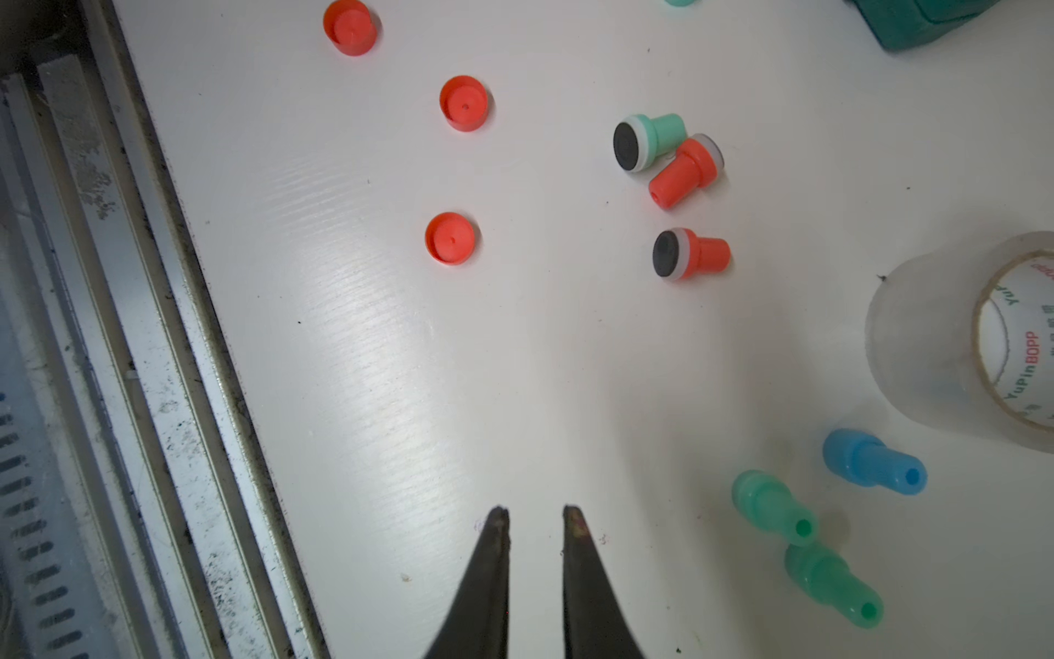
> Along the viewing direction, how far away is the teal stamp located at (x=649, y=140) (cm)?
19.3 cm.
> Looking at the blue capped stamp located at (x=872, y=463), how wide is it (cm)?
2.4 cm.
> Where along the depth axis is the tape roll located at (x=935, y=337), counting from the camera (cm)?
18.0 cm.
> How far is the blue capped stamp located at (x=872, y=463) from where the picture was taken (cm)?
18.6 cm.
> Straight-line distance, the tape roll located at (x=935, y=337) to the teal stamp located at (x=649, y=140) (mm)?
166 mm.
